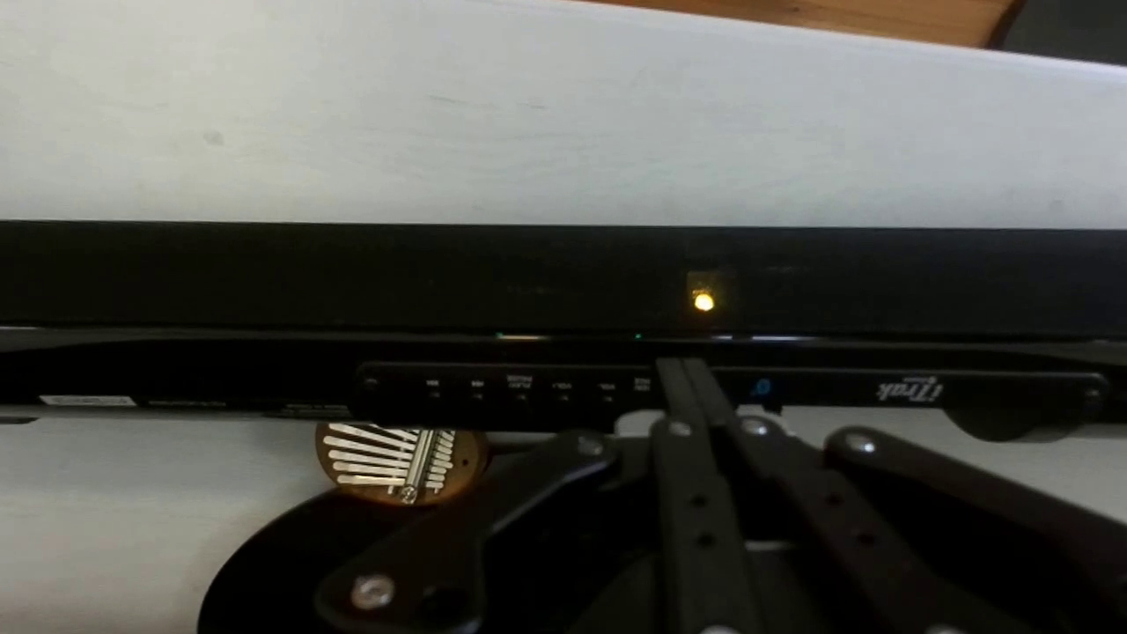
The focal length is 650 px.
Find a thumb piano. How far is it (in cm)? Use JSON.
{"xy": [401, 462], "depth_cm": 25.9}
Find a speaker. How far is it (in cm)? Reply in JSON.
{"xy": [527, 278], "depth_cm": 20.8}
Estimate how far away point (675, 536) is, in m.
0.089
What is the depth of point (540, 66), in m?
0.258
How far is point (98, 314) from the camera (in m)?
0.202
